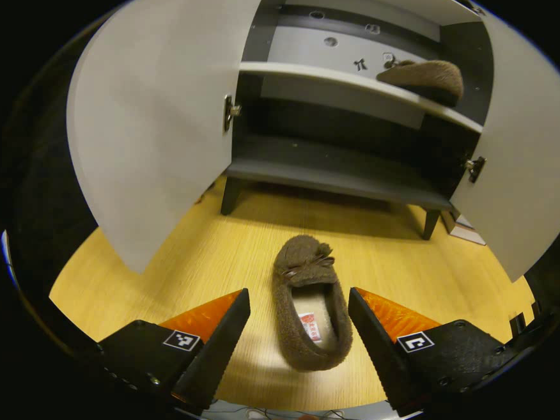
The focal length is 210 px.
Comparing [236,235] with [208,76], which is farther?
[236,235]

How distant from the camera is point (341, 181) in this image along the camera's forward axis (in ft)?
0.977

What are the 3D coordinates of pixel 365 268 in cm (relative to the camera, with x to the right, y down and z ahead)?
(13.3, 10.7, 29.1)

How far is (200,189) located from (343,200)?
0.329 metres

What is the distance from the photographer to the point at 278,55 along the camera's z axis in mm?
386

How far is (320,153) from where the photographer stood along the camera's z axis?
0.401m

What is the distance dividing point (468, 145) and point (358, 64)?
355mm

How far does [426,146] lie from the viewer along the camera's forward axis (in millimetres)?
394

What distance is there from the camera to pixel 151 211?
0.513 ft

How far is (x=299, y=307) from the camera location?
0.206 metres

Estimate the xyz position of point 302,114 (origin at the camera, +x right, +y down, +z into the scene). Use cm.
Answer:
(4.9, -26.7, 45.3)

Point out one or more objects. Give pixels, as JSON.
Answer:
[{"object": "brown fuzzy shoe", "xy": [310, 303]}]

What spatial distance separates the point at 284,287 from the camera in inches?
7.62

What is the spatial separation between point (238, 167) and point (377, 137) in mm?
380

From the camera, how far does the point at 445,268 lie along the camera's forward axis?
0.284 m

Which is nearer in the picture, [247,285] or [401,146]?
[247,285]

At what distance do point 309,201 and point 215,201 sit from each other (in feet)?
0.652

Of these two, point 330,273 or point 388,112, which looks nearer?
point 330,273
